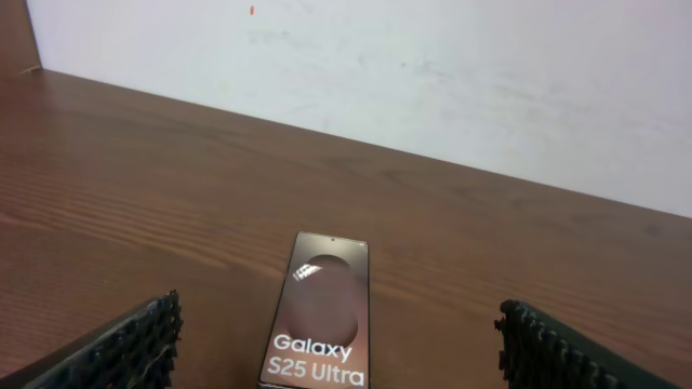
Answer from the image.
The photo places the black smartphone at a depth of 10.4 inches.
